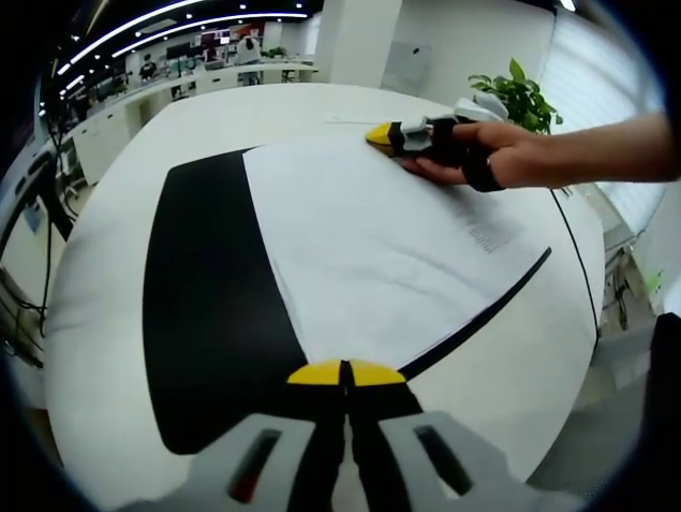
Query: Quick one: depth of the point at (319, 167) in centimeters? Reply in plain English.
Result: Approximately 25.0 cm.
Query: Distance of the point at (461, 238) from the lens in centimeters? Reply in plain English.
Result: Around 20.1 cm.
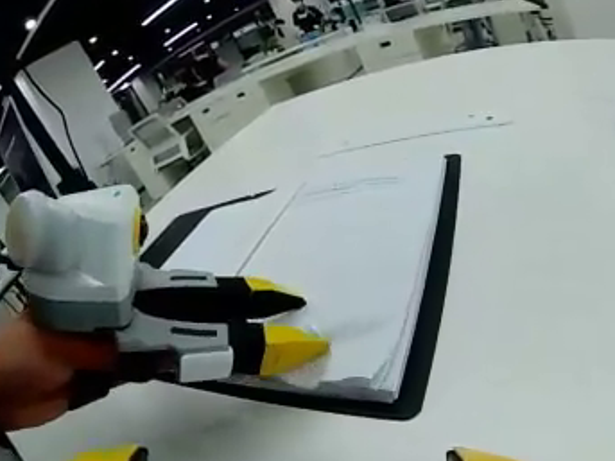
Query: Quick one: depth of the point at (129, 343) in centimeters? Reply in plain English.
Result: Approximately 18.1 cm.
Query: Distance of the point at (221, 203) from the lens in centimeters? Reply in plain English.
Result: Around 60.8 cm.
